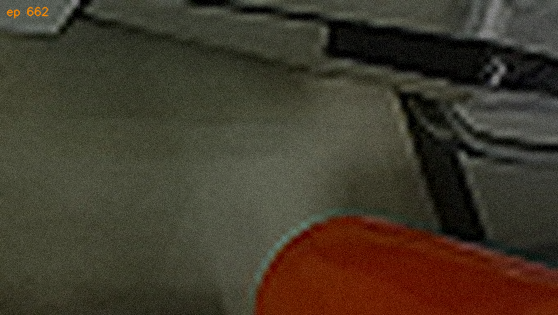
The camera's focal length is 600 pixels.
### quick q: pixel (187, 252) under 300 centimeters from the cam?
yes

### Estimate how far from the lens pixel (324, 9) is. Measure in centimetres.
Pixel (324, 9) lies at roughly 58.6 centimeters from the camera.

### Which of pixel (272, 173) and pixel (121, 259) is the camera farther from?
Out of pixel (272, 173) and pixel (121, 259), the one further from the camera is pixel (272, 173).

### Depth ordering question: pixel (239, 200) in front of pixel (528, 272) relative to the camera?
no

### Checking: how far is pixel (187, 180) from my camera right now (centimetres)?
The depth at pixel (187, 180) is 116.8 centimeters.

